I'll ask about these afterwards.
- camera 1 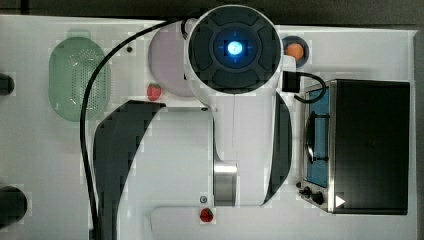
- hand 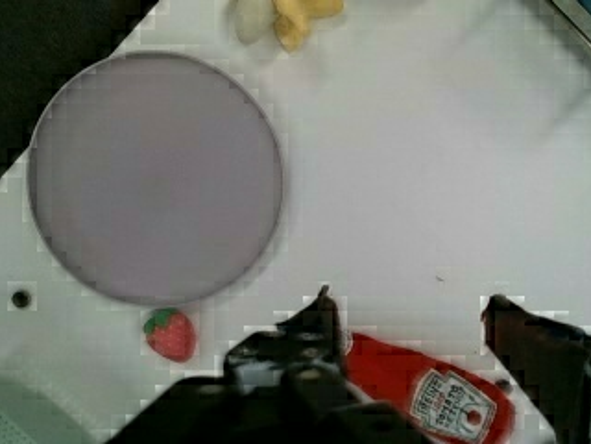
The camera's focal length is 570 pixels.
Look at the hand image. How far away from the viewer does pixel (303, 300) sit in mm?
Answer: Approx. 614 mm.
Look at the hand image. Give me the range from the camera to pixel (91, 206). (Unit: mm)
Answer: Approx. 591 mm.
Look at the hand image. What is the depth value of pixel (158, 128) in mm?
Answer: Approx. 590 mm.
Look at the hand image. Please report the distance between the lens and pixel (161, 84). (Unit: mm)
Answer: Approx. 588 mm.
